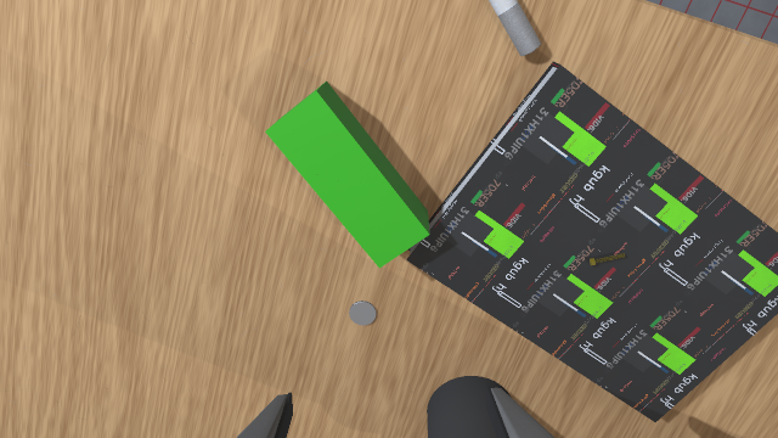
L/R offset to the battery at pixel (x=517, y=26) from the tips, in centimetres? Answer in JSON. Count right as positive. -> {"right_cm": 8.0}
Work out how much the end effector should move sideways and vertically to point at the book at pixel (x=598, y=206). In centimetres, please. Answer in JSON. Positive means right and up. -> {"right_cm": 14.2, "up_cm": 1.6}
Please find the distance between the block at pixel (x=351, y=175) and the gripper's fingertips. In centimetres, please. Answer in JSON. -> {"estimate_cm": 20.5}
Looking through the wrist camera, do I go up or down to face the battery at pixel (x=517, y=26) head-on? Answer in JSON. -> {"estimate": "up"}
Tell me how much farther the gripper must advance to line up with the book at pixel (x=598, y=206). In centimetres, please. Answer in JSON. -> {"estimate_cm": 21.9}
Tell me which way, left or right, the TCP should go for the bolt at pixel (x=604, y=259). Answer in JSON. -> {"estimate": "right"}
